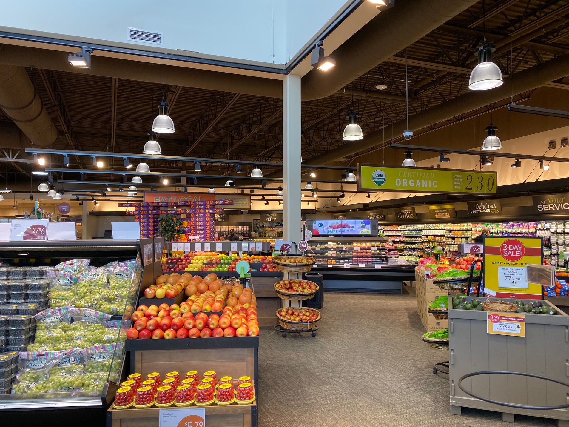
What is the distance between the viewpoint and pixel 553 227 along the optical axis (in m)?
10.0

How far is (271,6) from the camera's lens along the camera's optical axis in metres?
5.44

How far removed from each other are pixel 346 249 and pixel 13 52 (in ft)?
27.3

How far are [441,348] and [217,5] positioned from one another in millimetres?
5132

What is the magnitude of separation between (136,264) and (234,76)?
4938 mm

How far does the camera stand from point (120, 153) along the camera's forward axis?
8929 mm

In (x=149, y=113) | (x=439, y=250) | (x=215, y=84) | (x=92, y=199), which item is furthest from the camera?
(x=92, y=199)

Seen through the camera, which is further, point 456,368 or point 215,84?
point 215,84

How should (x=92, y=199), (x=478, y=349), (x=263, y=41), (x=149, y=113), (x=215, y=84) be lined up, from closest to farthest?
(x=478, y=349) → (x=263, y=41) → (x=215, y=84) → (x=149, y=113) → (x=92, y=199)

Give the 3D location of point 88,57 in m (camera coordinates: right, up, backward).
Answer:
(-2.43, 1.94, -4.60)

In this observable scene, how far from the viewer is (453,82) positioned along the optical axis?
10152 mm

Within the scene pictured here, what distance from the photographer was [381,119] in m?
13.6

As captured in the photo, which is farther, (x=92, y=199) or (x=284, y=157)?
(x=92, y=199)

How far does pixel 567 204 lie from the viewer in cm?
991

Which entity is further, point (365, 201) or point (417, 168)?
point (365, 201)

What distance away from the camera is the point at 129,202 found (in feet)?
76.4

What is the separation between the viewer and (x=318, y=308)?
782cm

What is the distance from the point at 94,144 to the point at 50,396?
15.3 m

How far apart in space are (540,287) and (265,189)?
1244cm

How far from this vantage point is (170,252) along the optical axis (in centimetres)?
1085

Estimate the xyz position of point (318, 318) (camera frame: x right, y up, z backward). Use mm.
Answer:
(498, -1550, -5485)

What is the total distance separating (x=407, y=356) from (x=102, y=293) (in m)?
3.69

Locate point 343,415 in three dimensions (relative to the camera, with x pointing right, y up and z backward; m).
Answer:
(0.52, -1.76, -3.24)
